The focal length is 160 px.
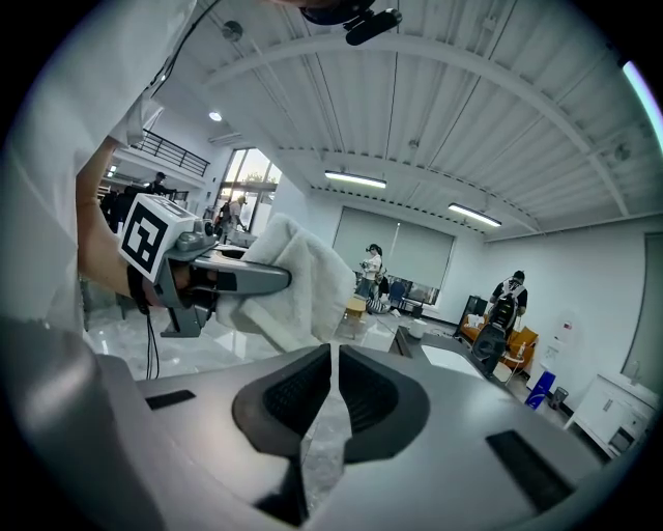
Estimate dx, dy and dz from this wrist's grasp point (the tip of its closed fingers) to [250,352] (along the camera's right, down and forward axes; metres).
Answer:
(-0.957, 0.900, 1.435)

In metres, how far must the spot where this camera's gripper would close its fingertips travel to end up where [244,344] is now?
2.04

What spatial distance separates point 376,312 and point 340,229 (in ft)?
9.47

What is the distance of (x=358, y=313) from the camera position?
7.801ft

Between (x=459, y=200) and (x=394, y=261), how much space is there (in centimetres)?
262.0

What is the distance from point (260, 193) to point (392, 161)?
5.47m

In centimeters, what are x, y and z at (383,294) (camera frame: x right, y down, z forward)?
(156.8, 81.5, 485.9)

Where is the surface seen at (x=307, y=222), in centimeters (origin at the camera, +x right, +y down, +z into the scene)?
(-94.9, -158.6, 523.9)

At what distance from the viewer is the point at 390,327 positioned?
10.880ft

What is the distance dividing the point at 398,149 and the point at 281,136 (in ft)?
7.41

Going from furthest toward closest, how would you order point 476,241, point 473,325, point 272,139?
point 476,241
point 473,325
point 272,139

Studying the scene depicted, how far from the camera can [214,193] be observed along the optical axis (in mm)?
6126

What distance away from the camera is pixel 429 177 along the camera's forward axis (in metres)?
2.48

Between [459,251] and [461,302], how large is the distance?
170.1 cm

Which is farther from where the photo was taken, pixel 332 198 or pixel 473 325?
pixel 332 198

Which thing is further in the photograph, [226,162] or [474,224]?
[226,162]

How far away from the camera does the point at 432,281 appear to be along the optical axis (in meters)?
4.75

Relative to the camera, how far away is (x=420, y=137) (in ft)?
5.73

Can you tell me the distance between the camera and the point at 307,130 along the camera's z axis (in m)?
2.24

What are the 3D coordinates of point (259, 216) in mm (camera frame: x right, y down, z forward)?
(-3125, -2173, 5982)

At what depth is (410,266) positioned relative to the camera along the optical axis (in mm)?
4850

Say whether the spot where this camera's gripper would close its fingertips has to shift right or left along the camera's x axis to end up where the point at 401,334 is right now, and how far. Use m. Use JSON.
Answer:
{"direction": "right", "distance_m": 0.456}

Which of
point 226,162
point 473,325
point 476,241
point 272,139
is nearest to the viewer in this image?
point 272,139

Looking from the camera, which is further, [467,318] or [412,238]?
[412,238]

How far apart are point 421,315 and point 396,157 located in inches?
183.27

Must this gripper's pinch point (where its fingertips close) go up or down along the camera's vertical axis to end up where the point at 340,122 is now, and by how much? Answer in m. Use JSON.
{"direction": "up", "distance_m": 2.334}

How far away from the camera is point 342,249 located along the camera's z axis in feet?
17.12
